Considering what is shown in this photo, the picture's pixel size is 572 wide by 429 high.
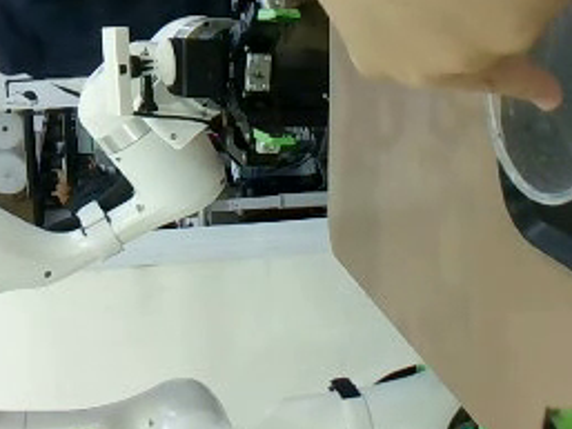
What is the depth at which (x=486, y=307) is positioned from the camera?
64.8 centimetres

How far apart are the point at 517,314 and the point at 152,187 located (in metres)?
0.373

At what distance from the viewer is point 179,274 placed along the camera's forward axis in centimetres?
191.3

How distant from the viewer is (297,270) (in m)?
1.999

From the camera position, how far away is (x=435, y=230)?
0.736 m

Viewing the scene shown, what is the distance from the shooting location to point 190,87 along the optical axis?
0.671m

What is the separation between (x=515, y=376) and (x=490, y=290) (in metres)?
0.075

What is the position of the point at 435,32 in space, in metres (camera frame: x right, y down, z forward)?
(0.044, -0.054, 0.230)

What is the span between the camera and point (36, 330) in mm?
1858

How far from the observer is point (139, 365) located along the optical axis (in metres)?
1.954

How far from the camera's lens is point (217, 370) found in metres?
2.015

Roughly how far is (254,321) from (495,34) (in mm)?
1815

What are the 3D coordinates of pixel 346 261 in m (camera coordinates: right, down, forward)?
(0.074, 0.058, 0.983)

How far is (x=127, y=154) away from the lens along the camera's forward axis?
0.758m

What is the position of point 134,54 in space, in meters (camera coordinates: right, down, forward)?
(-0.130, -0.137, 0.668)

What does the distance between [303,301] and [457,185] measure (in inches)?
54.05

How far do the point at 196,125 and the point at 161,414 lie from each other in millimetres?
353
